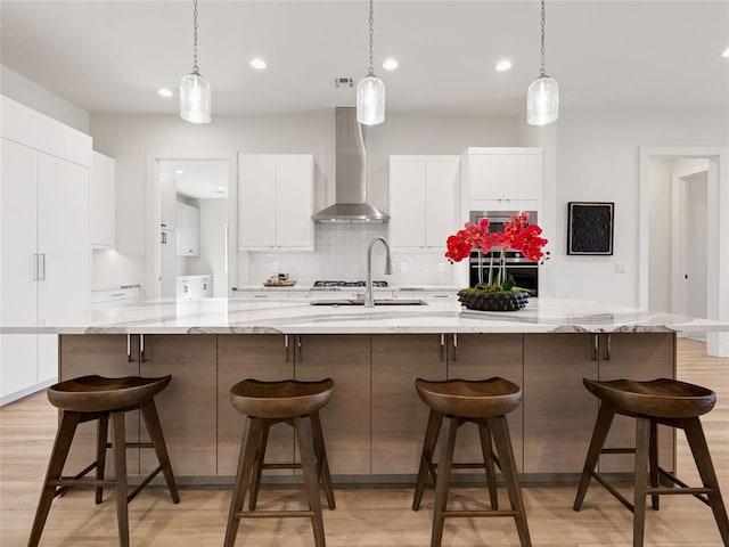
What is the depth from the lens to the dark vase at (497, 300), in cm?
233.2
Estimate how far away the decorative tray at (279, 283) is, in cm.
494.3
